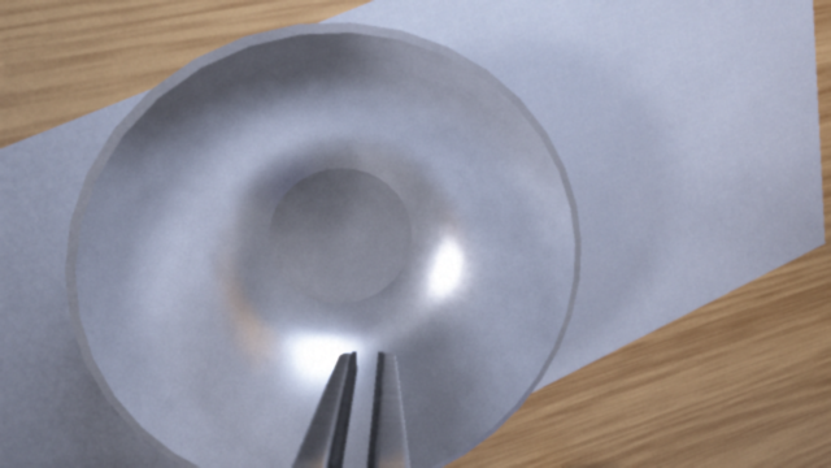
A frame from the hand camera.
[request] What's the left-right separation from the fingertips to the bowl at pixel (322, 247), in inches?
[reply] 1.5 inches to the left
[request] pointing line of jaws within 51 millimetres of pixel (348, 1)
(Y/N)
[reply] N
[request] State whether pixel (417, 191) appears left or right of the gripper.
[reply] right
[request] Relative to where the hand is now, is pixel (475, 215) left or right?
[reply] right
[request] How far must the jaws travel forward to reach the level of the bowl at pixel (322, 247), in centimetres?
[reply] 12.6 centimetres
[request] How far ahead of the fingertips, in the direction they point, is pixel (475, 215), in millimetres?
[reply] 125 millimetres
